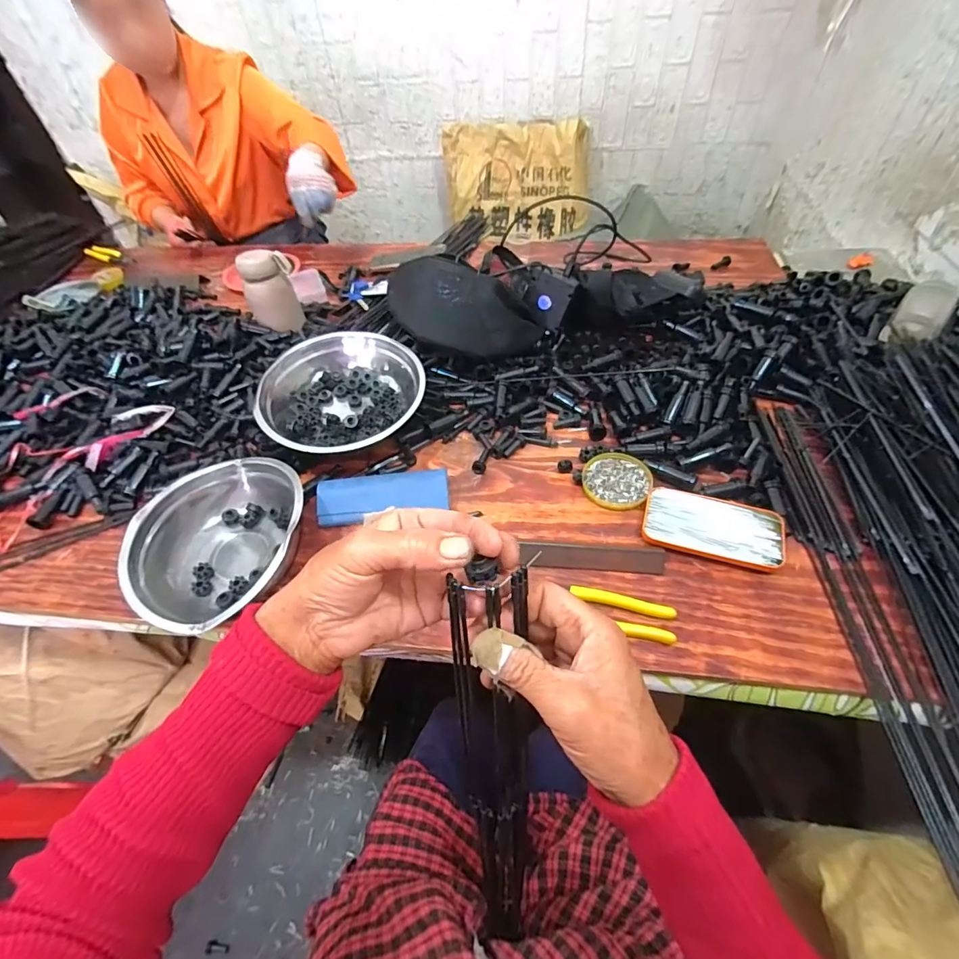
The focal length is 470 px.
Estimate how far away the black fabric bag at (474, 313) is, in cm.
70.6
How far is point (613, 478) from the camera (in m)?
0.579
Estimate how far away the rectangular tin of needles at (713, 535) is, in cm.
52.7
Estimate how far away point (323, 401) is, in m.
0.626
